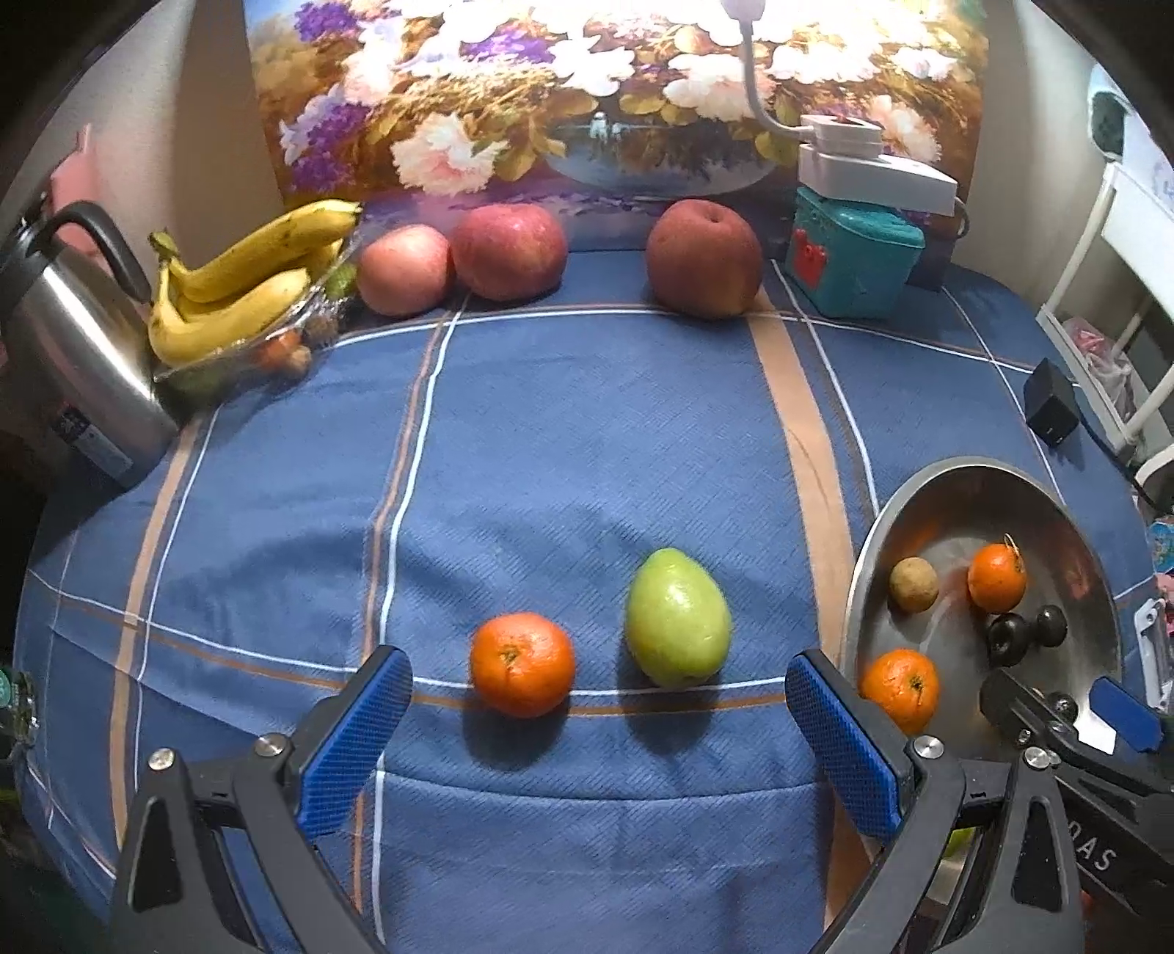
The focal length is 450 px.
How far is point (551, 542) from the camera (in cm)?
19.6
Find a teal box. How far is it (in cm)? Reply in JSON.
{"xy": [852, 254], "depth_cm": 21.8}
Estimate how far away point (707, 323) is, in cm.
25.7
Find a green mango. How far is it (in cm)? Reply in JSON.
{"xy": [677, 618], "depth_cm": 14.8}
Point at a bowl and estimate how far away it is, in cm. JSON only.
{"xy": [954, 485], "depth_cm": 17.5}
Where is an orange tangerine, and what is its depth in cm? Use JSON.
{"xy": [522, 665], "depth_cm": 14.5}
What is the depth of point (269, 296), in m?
0.216
